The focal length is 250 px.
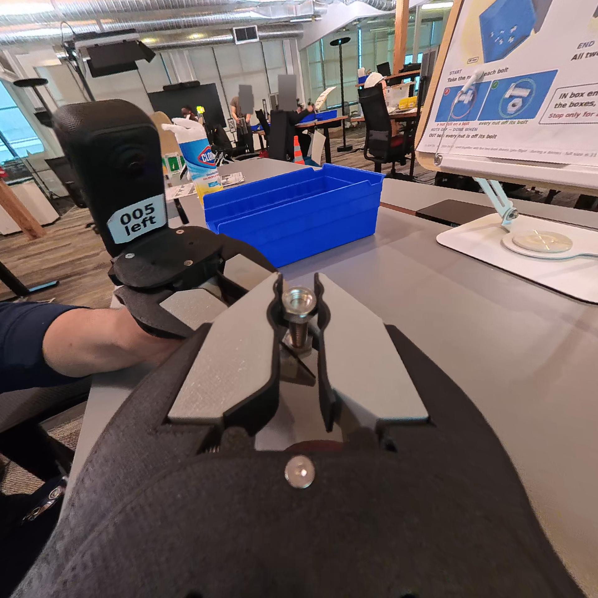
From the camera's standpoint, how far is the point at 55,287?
2.373m

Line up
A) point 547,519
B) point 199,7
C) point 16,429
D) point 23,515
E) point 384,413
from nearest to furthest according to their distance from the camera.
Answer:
point 384,413, point 547,519, point 23,515, point 16,429, point 199,7

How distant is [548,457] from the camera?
0.545 ft

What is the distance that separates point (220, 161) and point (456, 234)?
178.8 cm

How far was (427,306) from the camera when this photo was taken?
0.974ft

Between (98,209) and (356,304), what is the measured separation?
15.7 centimetres

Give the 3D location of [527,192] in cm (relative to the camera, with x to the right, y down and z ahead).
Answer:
(199.7, -92.7, 219.3)

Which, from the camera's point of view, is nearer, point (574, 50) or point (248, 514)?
point (248, 514)

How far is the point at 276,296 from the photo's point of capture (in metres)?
0.111

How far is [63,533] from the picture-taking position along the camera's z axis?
0.147 feet

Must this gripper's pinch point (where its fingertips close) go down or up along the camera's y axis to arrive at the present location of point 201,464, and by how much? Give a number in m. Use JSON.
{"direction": "down", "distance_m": 0.048}

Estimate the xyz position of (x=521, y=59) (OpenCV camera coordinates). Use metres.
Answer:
(0.224, -0.240, 0.252)

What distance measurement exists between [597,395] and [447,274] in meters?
0.184

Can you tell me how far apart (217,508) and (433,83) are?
0.487 meters

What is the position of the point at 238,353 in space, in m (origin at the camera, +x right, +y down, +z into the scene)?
(-0.020, 0.018, 0.081)

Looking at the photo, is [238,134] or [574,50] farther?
[238,134]

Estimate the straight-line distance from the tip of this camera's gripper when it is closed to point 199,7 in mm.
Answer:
6830

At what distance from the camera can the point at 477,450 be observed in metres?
0.057

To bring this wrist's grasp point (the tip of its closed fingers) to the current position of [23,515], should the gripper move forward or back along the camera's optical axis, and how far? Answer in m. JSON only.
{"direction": "forward", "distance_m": 0.092}

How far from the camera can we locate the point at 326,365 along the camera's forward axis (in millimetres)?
78

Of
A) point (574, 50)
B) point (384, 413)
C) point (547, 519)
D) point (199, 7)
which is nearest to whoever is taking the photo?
point (384, 413)

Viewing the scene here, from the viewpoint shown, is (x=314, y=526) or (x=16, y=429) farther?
(x=16, y=429)

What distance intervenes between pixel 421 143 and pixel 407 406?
42.1 cm

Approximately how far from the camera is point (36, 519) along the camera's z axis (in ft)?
0.795

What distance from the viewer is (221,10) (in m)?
4.727

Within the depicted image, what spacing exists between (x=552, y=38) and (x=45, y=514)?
2.170 feet

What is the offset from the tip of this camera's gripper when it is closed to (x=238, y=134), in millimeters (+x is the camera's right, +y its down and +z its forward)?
(-1074, -2904, 4296)
